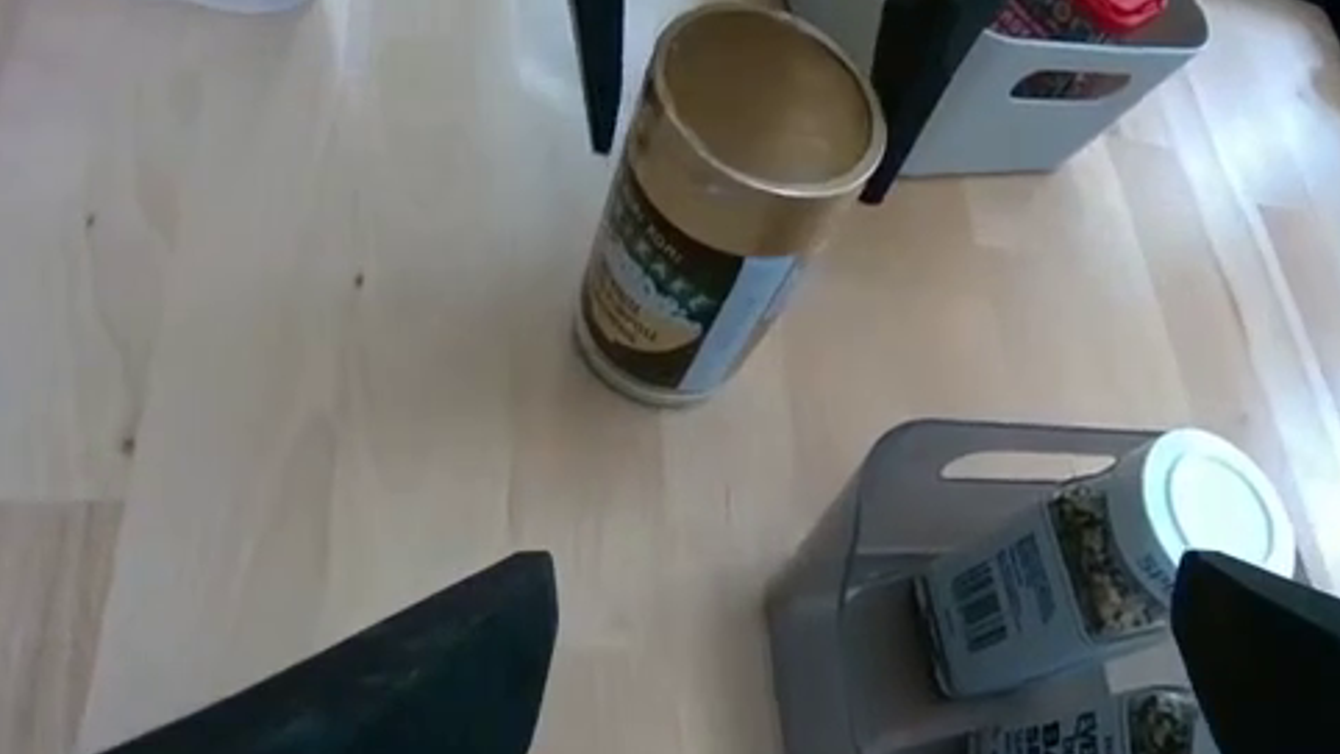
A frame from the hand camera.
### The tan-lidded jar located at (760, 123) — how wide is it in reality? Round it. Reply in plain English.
For the tan-lidded jar located at (760, 123), the width is 0.05 m.

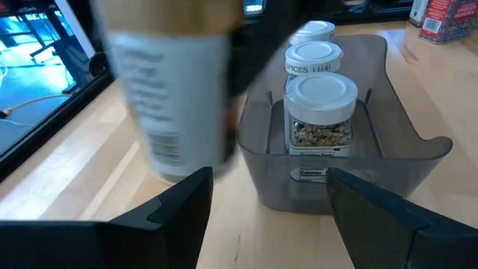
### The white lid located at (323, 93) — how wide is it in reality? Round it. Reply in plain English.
For the white lid located at (323, 93), the width is 0.04 m.

